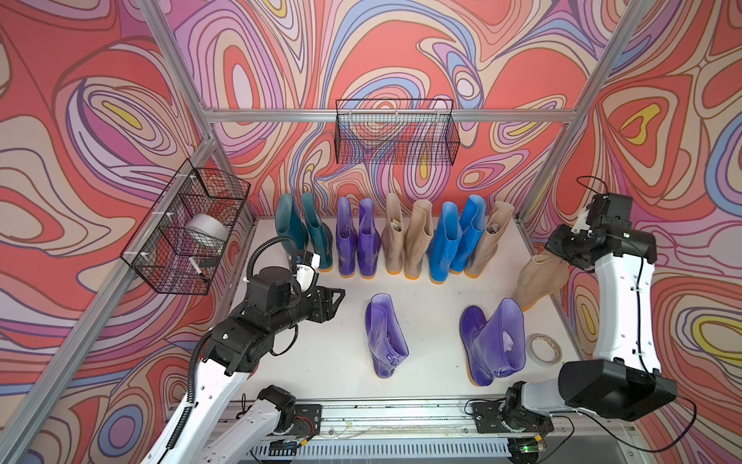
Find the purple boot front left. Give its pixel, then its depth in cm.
(390, 347), 60.6 cm
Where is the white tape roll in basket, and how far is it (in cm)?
(203, 223), 75.6 cm
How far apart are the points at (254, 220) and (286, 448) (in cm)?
86.6
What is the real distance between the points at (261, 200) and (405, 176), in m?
0.610
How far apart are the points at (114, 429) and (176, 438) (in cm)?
37.0
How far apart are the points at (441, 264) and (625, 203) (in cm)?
49.2
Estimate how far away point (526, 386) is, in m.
0.653
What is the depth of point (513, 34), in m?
0.772
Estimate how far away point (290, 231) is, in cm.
83.0
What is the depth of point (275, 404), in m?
0.639
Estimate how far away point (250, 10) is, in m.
0.727
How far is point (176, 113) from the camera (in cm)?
80.8
